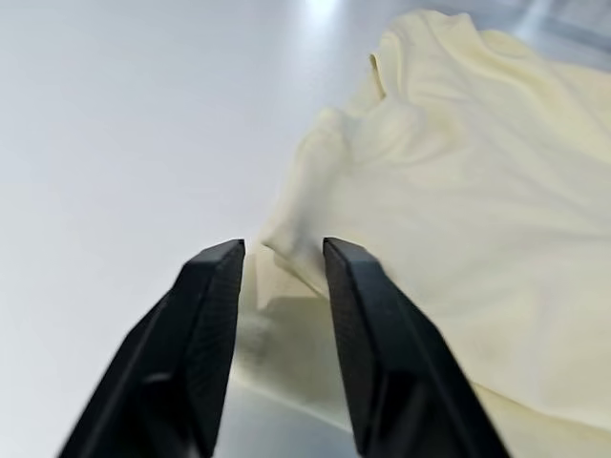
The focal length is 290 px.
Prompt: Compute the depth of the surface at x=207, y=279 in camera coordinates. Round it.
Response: 3 inches

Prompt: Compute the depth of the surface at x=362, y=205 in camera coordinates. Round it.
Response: 6 inches

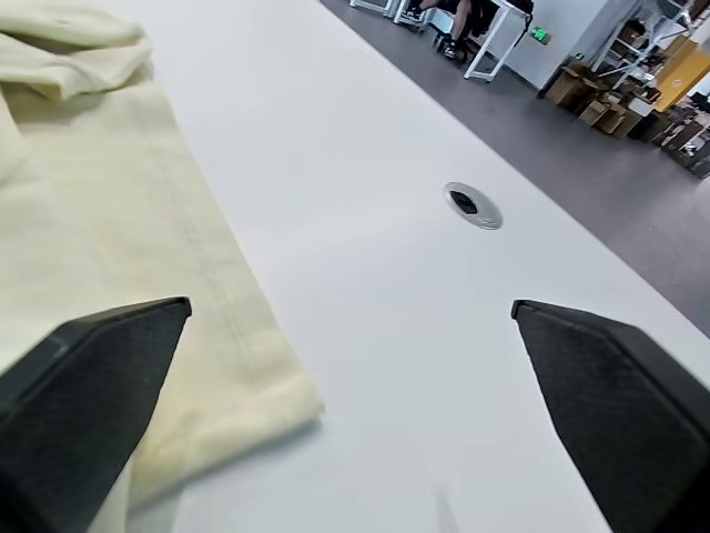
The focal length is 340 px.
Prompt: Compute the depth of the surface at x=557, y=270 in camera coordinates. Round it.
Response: 11 inches

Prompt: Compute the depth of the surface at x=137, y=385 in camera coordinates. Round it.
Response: 3 inches

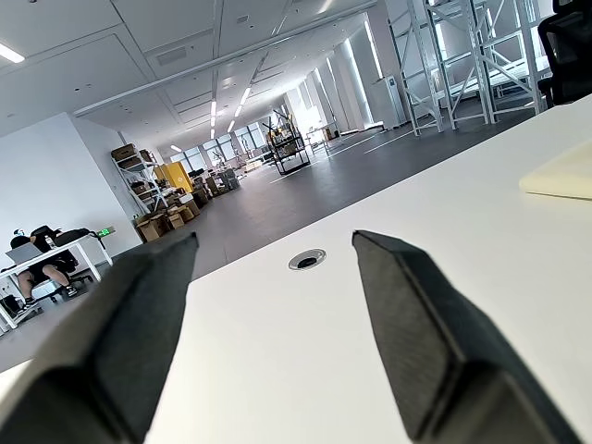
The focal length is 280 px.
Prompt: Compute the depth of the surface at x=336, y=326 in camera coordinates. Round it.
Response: 11 inches

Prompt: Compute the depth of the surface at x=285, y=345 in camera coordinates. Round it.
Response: 11 inches

